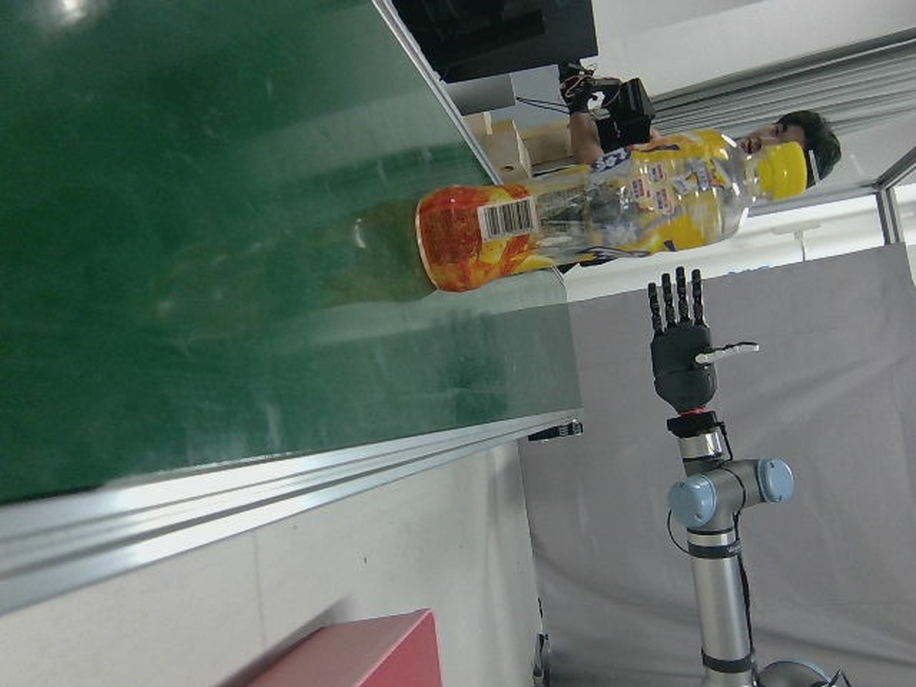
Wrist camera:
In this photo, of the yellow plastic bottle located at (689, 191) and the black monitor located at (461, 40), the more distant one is the black monitor.
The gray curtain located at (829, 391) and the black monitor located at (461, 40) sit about 108 cm from each other.
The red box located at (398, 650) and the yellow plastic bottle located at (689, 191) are 48 cm apart.
